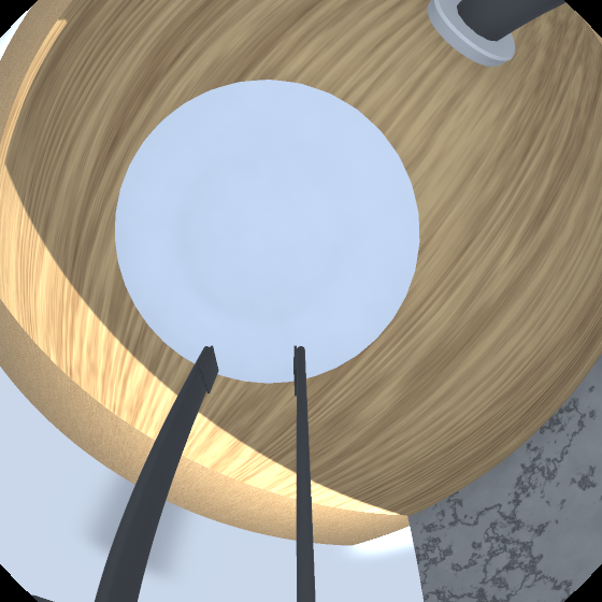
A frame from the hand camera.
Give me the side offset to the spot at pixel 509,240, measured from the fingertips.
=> Should be 21.4 centimeters right.
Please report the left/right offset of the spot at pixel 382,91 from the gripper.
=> Roughly 8.0 centimeters right for the spot at pixel 382,91.
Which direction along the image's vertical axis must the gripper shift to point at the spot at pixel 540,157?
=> Up, toward the spot at pixel 540,157.
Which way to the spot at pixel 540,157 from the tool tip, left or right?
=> The spot at pixel 540,157? right.
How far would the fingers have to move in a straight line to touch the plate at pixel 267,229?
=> 11.2 centimeters.
